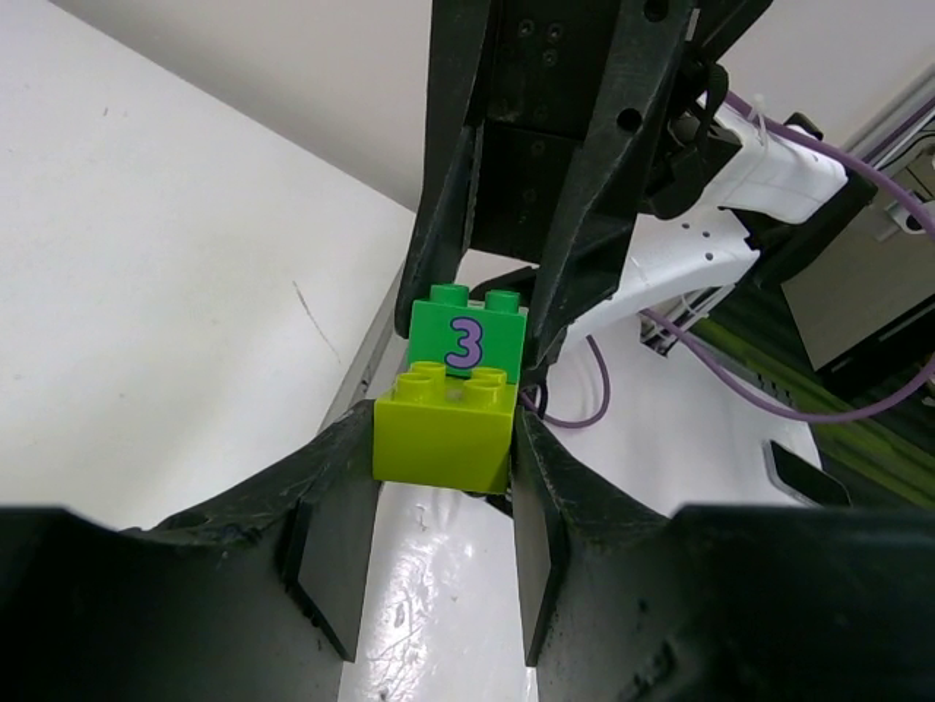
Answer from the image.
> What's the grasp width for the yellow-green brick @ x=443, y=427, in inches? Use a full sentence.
Width-wise, the yellow-green brick @ x=443, y=427 comes in at 1.2 inches.
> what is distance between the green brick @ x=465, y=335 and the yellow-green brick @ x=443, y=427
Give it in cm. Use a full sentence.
The real-world distance between the green brick @ x=465, y=335 and the yellow-green brick @ x=443, y=427 is approximately 3.6 centimetres.
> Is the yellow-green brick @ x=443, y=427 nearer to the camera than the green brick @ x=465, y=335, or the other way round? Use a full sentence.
Out of the green brick @ x=465, y=335 and the yellow-green brick @ x=443, y=427, closest to the camera is the yellow-green brick.
